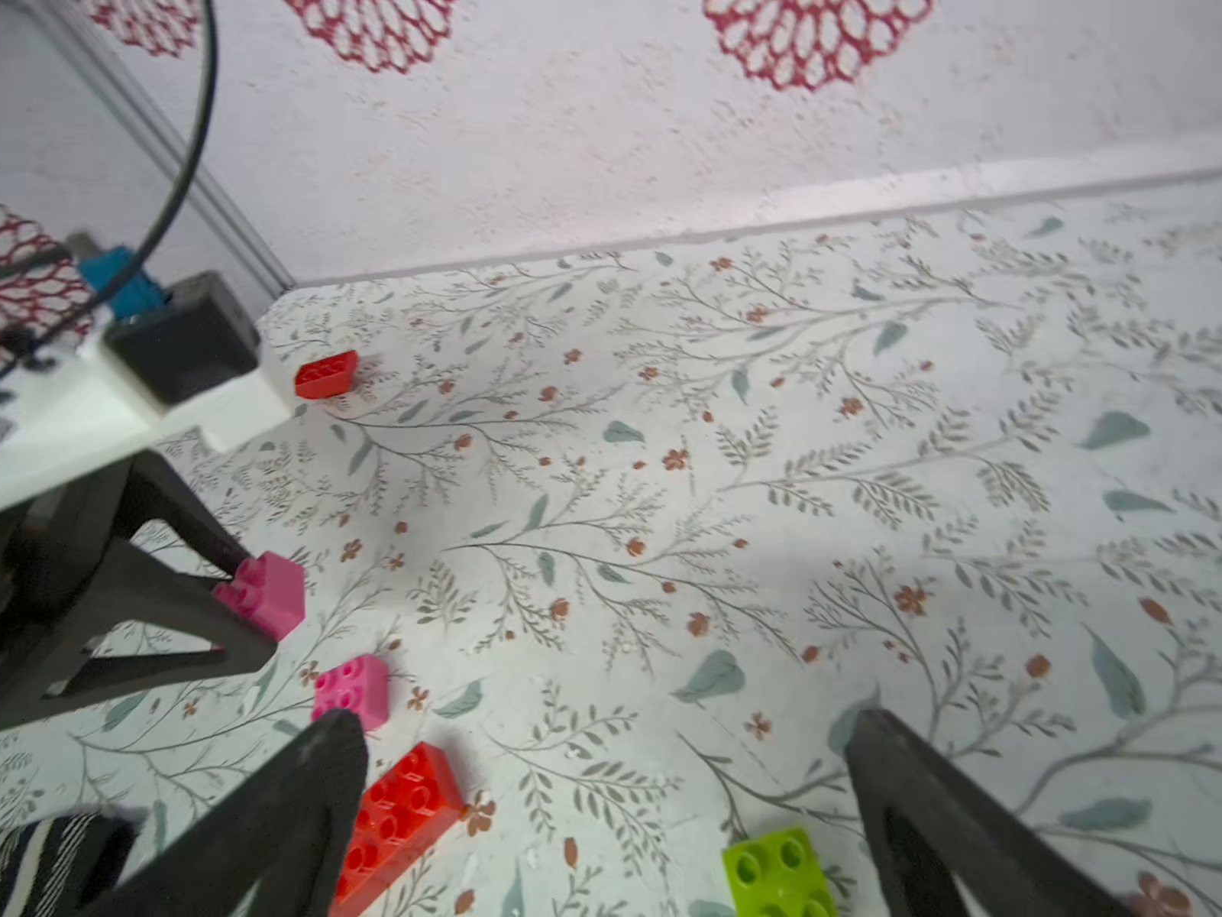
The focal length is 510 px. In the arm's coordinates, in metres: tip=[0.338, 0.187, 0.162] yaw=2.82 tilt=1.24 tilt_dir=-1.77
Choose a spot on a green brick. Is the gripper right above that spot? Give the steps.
Green brick: pixel (778, 873)
Spot straight below the gripper: (726, 853)
Gap right in the picture ≈ 0.018 m
Gap up in the picture ≈ -0.006 m
Picture right, in the arm's axes = (cos(yaw), sin(yaw)) = (cos(2.82), sin(2.82)) = (-0.949, 0.316)
Picture up, in the arm's axes = (-sin(yaw), cos(yaw)) = (-0.316, -0.949)
Move = gap right × picture right + gap up × picture up = 0.018 × (-0.949, 0.316) + (-0.006) × (-0.316, -0.949) = (-0.015, 0.011) m
New position = tip + move = (0.338, 0.187) + (-0.015, 0.011) = (0.323, 0.198) m
Length of the move = √((-0.015)² + 0.011²) = 0.019 m
Lined up (within 0.02 m)? 0.019 < 0.02, so yes
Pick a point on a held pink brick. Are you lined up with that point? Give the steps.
Held pink brick: pixel (266, 590)
Spot straight below the gripper: (726, 853)
Gap right in the picture ≈ -0.169 m
Gap up in the picture ≈ 0.080 m
Picture right, in the arm's axes = (cos(yaw), sin(yaw)) = (cos(2.82), sin(2.82)) = (-0.949, 0.316)
Picture up, in the arm's axes = (-sin(yaw), cos(yaw)) = (-0.316, -0.949)
Move = gap right × picture right + gap up × picture up = -0.169 × (-0.949, 0.316) + 0.080 × (-0.316, -0.949) = (0.135, -0.129) m
New position = tip + move = (0.338, 0.187) + (0.135, -0.129) = (0.473, 0.058) m
Length of the move = √(0.135² + (-0.129)²) = 0.187 m
Lined up (within 0.02 m)? 0.187 ≥ 0.02, so no
